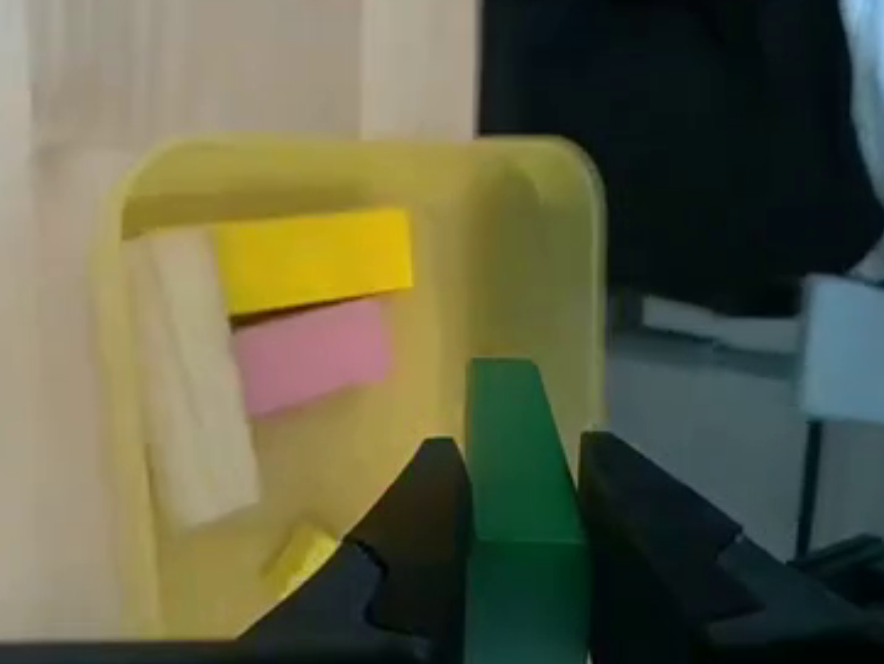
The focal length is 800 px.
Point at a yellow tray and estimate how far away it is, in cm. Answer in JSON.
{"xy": [498, 197], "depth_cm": 24.6}
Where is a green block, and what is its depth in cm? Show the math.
Location: (525, 645)
Edges: (475, 538), (582, 539)
Apparent span = √((582 - 475)² + (539 - 538)²) = 107 px
True span ≈ 1.1 cm
Distance = focal length · true span / apparent span = 800 · 1.1 / 107 = 8.2 cm
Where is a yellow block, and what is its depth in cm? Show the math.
Location: (302, 260)
Edges: (308, 217), (319, 302)
Apparent span = √((319 - 308)² + (302 - 217)²) = 86 px
True span ≈ 2.4 cm
Distance = focal length · true span / apparent span = 800 · 2.4 / 86 = 22.3 cm
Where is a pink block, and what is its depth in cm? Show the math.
Location: (319, 351)
Edges: (302, 312), (323, 395)
Apparent span = √((323 - 302)² + (395 - 312)²) = 86 px
True span ≈ 2.5 cm
Distance = focal length · true span / apparent span = 800 · 2.5 / 86 = 23.3 cm
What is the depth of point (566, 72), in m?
0.289
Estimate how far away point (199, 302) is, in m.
0.190
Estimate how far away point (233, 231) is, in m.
0.206
